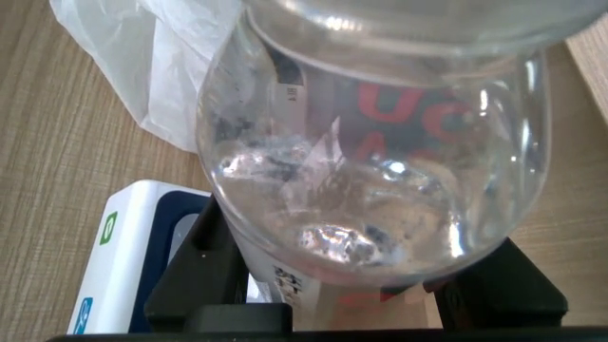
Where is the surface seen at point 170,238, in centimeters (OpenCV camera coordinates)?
(-9.0, 4.6, 20.9)

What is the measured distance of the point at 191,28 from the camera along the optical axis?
6.97 inches

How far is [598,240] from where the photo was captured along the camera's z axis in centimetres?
21.1

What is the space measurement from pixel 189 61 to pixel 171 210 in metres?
0.102

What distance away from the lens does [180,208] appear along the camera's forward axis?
21.4 centimetres

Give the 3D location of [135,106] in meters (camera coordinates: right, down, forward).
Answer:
(-0.124, -0.047, 0.228)

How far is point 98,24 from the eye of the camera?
0.198 m

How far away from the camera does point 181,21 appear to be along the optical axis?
17.7cm

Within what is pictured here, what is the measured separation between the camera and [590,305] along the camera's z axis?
21.2 cm

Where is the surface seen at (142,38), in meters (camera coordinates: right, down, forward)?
(-0.108, -0.090, 0.208)

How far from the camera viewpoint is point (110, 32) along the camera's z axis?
202 mm

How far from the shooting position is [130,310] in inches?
7.21

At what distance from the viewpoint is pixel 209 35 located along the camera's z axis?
0.178 metres
